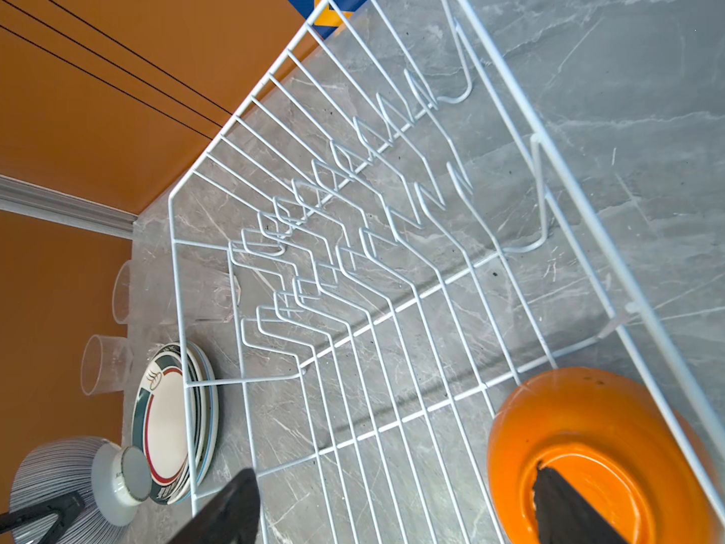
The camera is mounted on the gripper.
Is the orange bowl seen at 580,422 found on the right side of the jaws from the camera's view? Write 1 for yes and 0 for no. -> 1
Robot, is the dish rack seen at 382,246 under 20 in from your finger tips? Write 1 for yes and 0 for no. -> 1
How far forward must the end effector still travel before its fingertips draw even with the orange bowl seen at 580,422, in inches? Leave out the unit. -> 2.3
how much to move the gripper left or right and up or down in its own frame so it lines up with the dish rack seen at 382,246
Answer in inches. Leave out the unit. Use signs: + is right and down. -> (-0.4, 1.1)
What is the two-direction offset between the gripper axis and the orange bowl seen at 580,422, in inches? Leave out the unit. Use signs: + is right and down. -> (3.6, 1.6)
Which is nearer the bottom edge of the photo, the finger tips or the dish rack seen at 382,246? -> the finger tips
